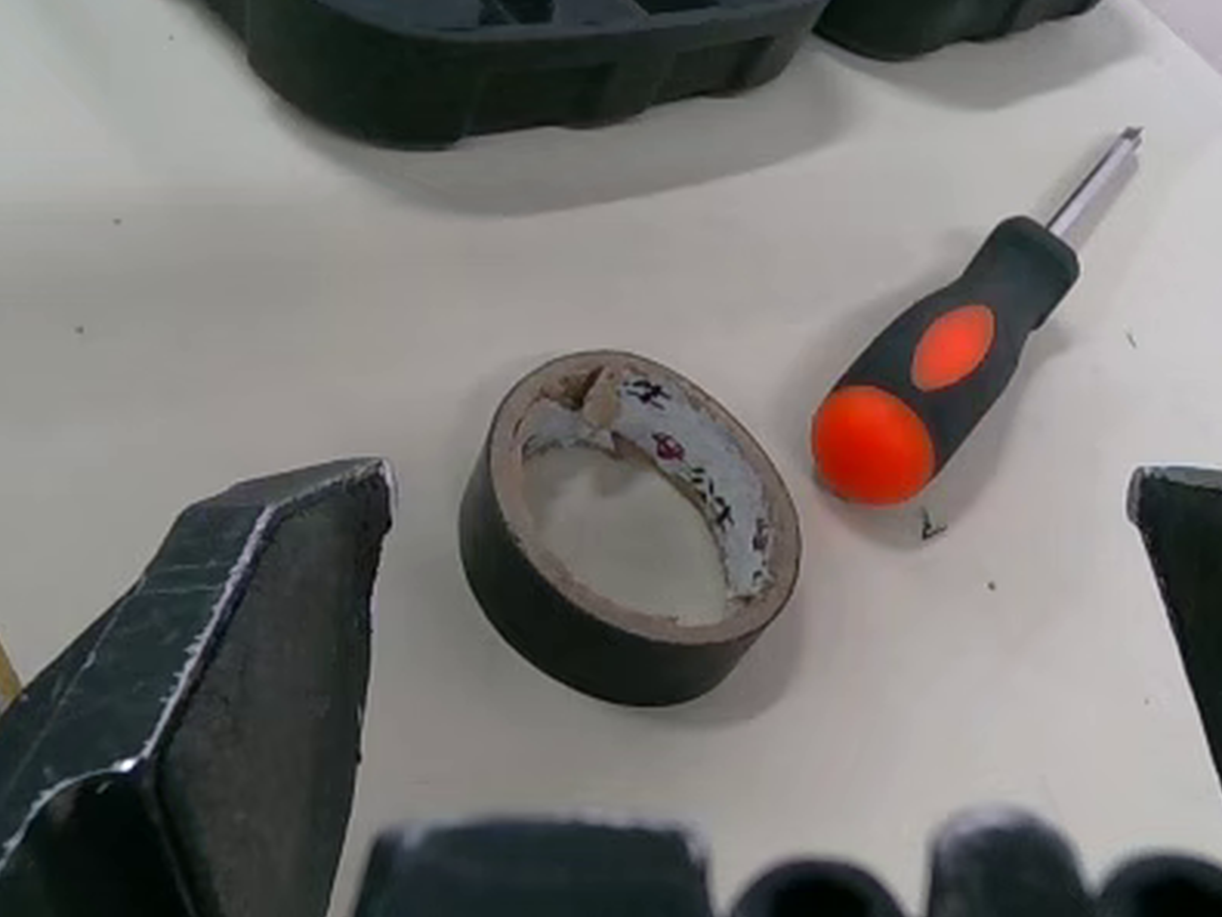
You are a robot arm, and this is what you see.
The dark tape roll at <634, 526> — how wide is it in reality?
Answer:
That'd be about 2.0 in.
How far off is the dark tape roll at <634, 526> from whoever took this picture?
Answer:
7.7 in from the camera.
